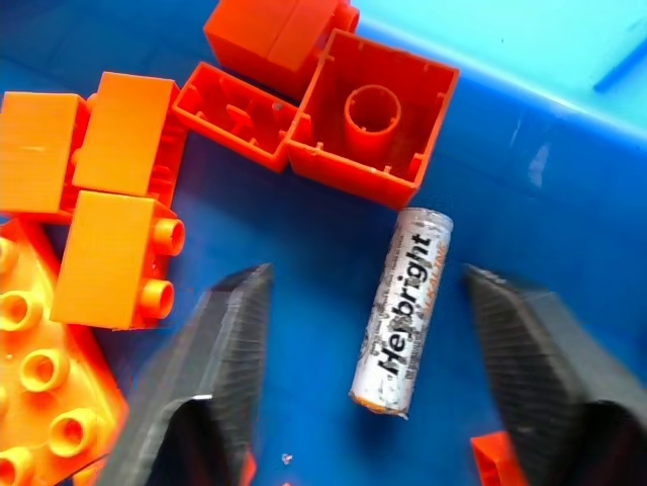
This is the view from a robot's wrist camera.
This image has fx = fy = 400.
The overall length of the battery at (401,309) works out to 2.0 inches.
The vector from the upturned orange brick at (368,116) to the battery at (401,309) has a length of 2.0 inches.
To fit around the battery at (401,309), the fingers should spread 0.6 inches.
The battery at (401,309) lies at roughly 3.8 inches from the camera.
